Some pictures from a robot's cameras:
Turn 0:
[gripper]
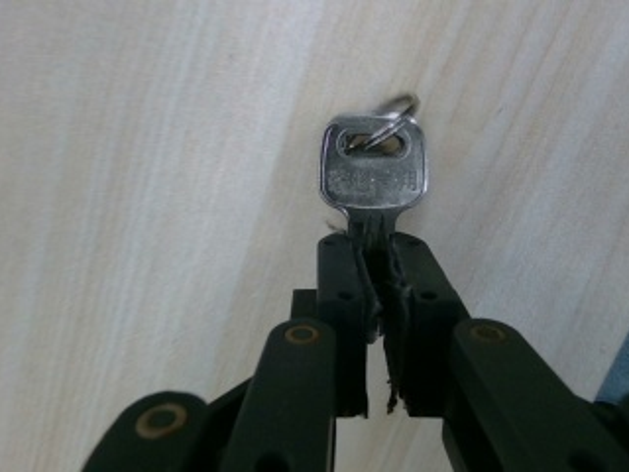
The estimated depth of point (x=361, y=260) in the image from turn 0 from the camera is 9.4 cm.
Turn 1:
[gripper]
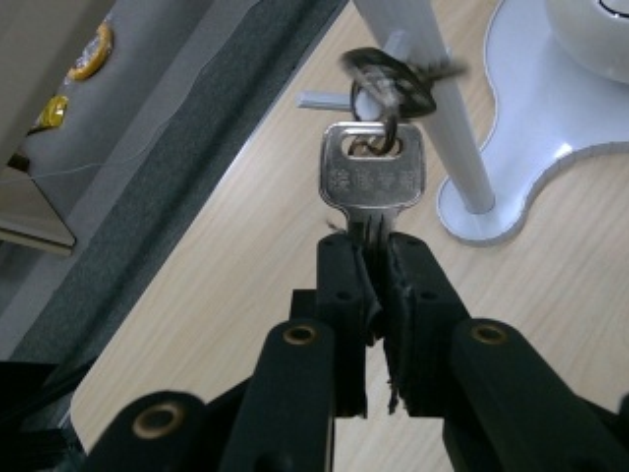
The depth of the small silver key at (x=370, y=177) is 11.0 cm.
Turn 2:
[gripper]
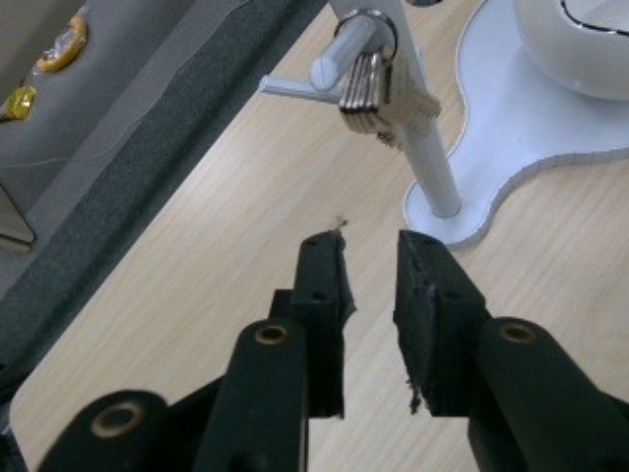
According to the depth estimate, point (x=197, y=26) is 164.5 cm from the camera.
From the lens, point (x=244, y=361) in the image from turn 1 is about 35.3 cm away.
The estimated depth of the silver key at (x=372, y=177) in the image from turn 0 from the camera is 9.2 cm.
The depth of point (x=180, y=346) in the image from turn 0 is 12.7 cm.
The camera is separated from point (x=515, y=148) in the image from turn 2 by 28.3 cm.
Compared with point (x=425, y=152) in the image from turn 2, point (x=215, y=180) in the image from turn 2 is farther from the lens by 18.4 cm.
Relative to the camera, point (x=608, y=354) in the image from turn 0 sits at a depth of 11.8 cm.
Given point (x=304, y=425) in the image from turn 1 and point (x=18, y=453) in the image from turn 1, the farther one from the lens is point (x=18, y=453) in the image from turn 1.
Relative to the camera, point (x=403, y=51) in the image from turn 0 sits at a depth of 10.9 cm.
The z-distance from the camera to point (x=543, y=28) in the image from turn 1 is 30.4 cm.
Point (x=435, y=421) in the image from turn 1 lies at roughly 27.2 cm from the camera.
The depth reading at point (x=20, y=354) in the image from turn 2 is 137.0 cm.
